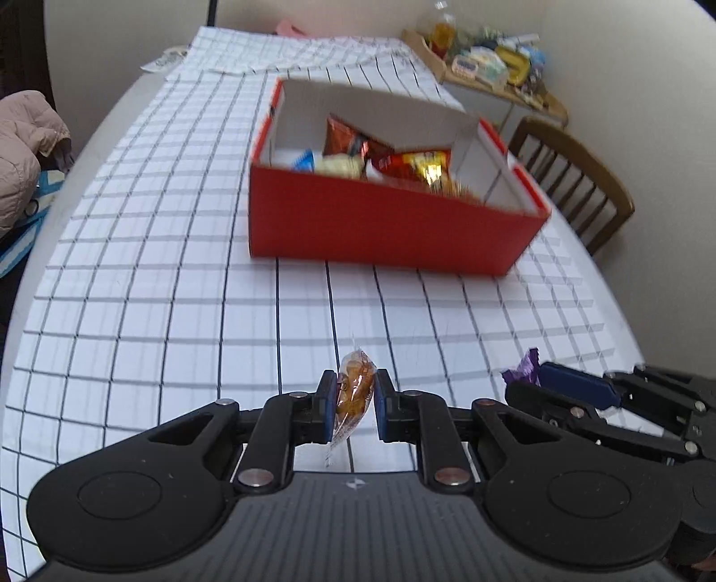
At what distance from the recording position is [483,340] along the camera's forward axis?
31.4 centimetres

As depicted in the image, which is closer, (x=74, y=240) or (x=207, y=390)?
(x=207, y=390)

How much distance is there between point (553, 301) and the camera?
37.2cm

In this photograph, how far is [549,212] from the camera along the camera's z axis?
11.12 inches

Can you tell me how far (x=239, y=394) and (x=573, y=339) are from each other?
1.212 ft

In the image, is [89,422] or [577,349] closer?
[89,422]

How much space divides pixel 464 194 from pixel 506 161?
0.07 m

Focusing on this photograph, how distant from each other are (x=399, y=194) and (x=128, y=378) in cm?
26.1

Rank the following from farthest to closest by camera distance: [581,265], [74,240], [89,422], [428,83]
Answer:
[428,83] → [581,265] → [74,240] → [89,422]

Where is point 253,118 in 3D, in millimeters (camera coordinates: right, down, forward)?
(-163, -291, 470)

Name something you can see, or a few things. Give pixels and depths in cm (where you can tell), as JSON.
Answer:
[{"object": "dark grid", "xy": [178, 268], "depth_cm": 28.5}, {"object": "small clear-wrapped orange-brown candy", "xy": [354, 387]}, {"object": "wooden chair", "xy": [577, 178], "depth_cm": 85.0}, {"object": "purple wrapper", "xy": [523, 369]}, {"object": "open red box", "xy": [381, 228], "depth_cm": 28.6}]

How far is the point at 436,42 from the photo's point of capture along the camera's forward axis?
0.79m

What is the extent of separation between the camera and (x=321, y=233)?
288 mm

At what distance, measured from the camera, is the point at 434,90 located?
28.81 inches

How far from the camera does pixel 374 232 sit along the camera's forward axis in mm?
291

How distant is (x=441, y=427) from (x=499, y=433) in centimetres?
1.5

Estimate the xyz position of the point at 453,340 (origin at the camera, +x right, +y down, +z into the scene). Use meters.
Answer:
(0.094, 0.040, 0.306)

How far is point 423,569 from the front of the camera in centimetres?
3.7
